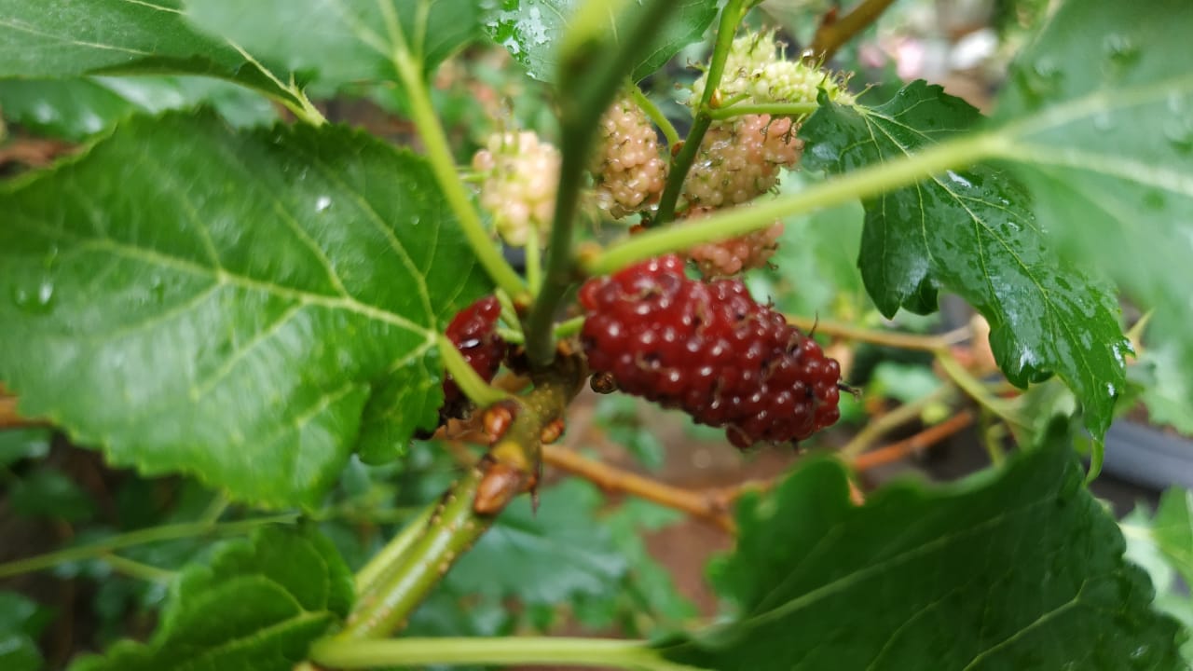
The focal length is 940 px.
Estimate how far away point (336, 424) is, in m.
0.096
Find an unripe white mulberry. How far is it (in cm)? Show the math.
Location: (627, 161)
Opposite edges: (626, 98), (627, 213)
Span in pixels = sqrt((627 - 626)^2 + (213 - 98)^2) = 115 px
Real span ≈ 1.5 cm
Distance = focal length * real span / span in pixels = 940 * 1.5 / 115 = 12.3 cm
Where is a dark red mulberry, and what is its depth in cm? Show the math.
Location: (708, 353)
Opposite edges: (580, 294), (838, 413)
Span in pixels = sqrt((838 - 580)^2 + (413 - 294)^2) = 284 px
Real span ≈ 3.0 cm
Distance = focal length * real span / span in pixels = 940 * 3.0 / 284 = 9.9 cm
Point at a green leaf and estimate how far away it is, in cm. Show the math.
Location: (934, 577)
Opposite edges: (716, 581), (1145, 577)
Span in pixels = sqrt((1145 - 716)^2 + (581 - 577)^2) = 429 px
Real span ≈ 4.2 cm
Distance = focal length * real span / span in pixels = 940 * 4.2 / 429 = 9.2 cm
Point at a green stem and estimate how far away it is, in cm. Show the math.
Location: (796, 203)
Opposite edges: (584, 267), (1000, 143)
Span in pixels = sqrt((1000 - 584)^2 + (267 - 143)^2) = 434 px
Real span ≈ 3.6 cm
Distance = focal length * real span / span in pixels = 940 * 3.6 / 434 = 7.8 cm
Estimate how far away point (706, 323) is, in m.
0.099
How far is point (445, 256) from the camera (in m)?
0.105
